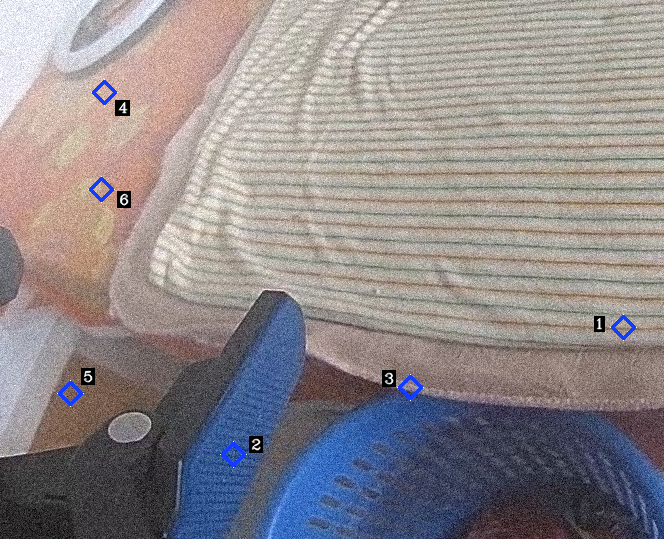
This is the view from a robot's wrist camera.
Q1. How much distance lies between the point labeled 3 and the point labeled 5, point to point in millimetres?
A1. 791 mm

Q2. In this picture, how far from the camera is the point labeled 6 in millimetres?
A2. 579 mm

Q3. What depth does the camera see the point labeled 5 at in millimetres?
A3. 944 mm

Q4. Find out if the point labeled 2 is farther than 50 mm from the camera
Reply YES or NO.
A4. YES

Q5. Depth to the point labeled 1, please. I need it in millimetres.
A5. 266 mm

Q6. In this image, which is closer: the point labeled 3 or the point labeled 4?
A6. the point labeled 3

